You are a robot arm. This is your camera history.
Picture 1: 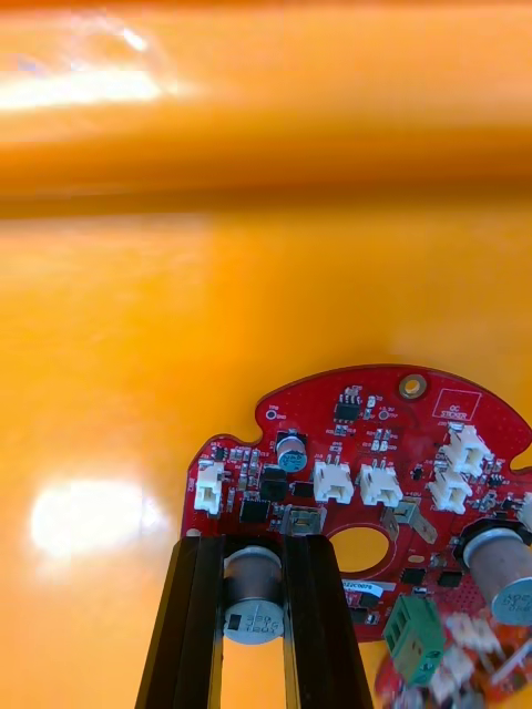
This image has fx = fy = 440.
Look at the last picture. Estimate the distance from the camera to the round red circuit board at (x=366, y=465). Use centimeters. 11.8
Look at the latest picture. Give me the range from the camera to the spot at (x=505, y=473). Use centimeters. 12.0
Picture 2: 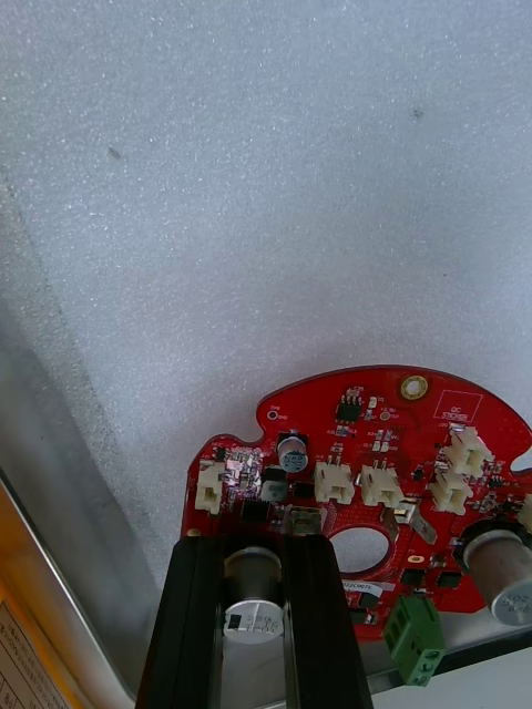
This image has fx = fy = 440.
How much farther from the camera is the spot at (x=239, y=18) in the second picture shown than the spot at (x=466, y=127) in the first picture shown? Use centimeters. 2.9
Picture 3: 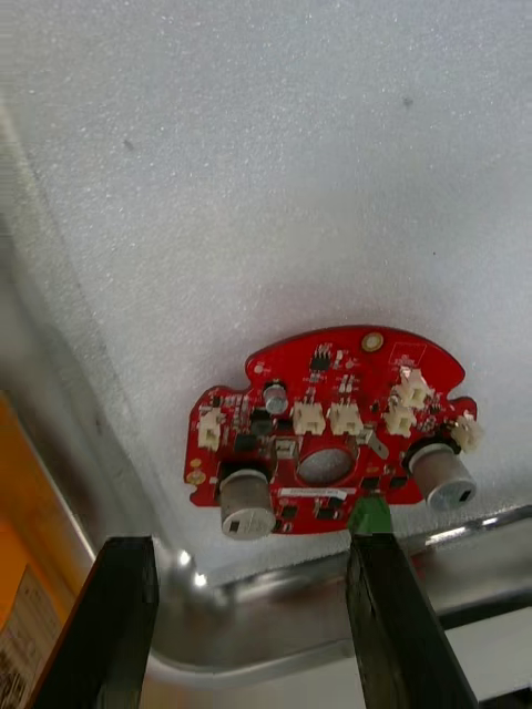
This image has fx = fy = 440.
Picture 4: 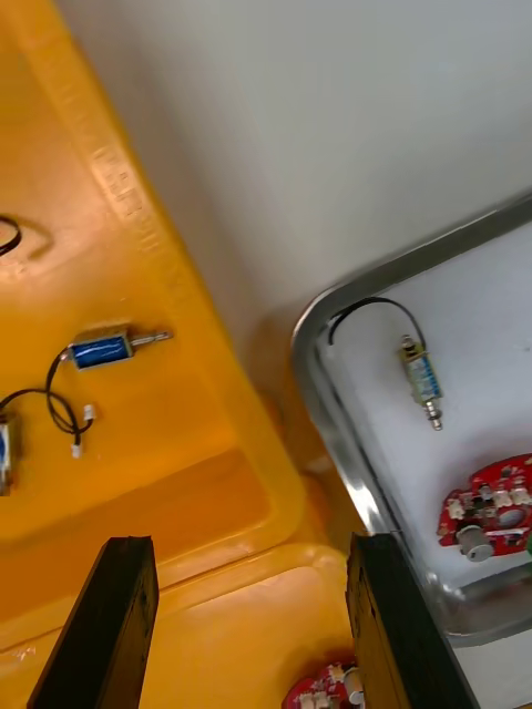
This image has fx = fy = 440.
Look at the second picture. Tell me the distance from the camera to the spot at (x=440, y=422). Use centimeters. 10.8
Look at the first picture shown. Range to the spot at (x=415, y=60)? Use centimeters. 5.7
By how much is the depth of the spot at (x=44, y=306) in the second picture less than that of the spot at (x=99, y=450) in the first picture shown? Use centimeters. 3.4
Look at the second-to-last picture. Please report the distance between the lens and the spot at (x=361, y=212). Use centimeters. 11.9
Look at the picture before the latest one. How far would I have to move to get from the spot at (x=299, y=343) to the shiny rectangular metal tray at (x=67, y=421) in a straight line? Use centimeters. 6.8
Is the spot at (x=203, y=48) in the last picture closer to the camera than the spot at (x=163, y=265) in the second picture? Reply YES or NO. NO
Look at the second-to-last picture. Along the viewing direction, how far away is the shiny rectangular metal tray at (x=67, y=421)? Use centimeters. 12.0
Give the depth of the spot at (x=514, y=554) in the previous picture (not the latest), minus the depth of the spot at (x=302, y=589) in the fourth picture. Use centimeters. -13.5
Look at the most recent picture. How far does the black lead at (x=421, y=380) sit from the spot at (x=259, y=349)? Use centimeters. 8.7
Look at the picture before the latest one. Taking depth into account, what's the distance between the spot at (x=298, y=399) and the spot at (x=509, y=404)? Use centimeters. 8.0
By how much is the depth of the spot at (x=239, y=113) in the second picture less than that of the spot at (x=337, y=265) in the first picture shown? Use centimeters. 2.7
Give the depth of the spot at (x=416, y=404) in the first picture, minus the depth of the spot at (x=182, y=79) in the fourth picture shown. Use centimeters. -9.0
